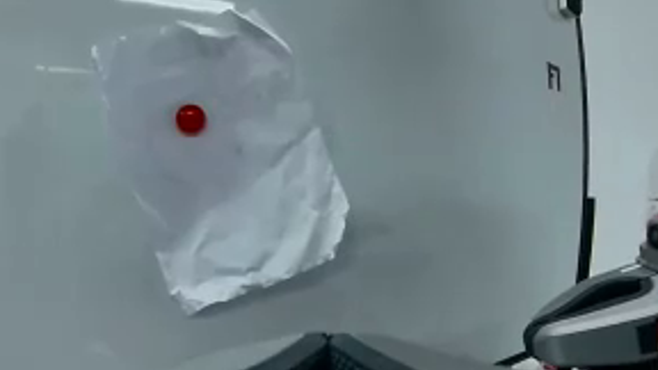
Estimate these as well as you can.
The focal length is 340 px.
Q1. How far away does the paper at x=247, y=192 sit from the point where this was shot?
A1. ~14.2 in

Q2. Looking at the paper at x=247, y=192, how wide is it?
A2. ~8.5 in

